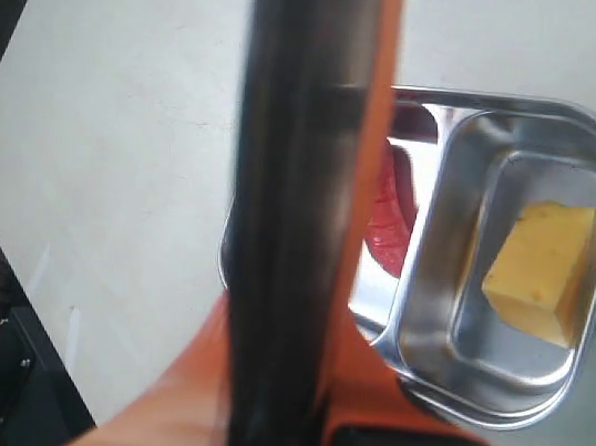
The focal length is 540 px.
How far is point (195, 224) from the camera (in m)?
0.480
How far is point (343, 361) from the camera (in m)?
0.087
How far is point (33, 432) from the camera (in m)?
0.568
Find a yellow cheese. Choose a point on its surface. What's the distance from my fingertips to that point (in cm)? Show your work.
Where the fingertips would meet: at (284, 342), depth ≈ 12.0 cm
Yellow cheese: at (532, 284), depth ≈ 25.6 cm
Forward = object depth - fingertip depth = 25.6 - 12.0 = 13.6 cm
Right of the fingertips ≈ 11.4 cm
Down from the fingertips ≈ 0.8 cm
Distance = √(forward² + right² + down²) = √(13.6² + 11.4² + 0.8²) = 17.8 cm
